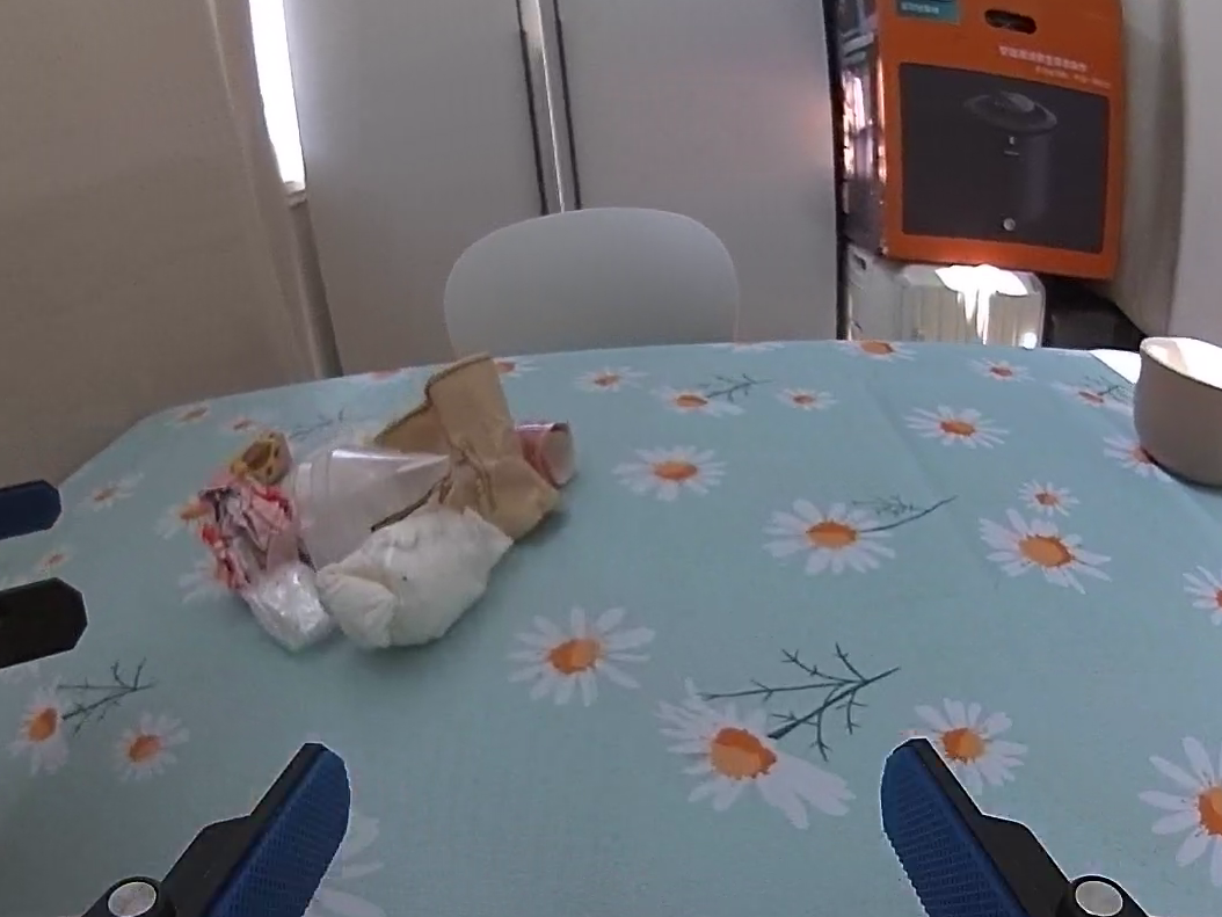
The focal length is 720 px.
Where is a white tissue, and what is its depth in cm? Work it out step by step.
Pixel: (417, 576)
Edge pixels: (386, 527), (452, 624)
Size in the image = √((452 − 386)² + (624 − 527)²) = 117 px
Physical size ≈ 4.6 cm
Depth = focal length × physical size / size in the image = 720 × 4.6 / 117 = 28.3 cm
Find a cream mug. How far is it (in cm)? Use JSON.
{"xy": [1209, 404], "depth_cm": 29.1}
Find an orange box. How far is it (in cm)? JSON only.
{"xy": [977, 53], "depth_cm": 73.5}
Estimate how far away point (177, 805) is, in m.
0.217
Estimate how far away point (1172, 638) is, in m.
0.229
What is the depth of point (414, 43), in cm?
101.2
